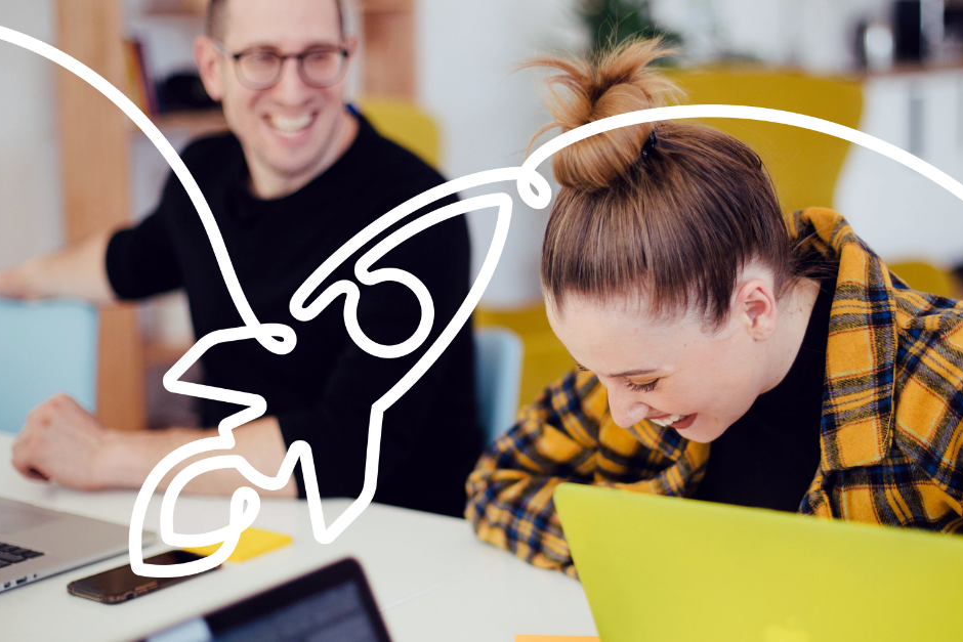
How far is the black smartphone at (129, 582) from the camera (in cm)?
110.2
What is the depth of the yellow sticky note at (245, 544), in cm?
121.7
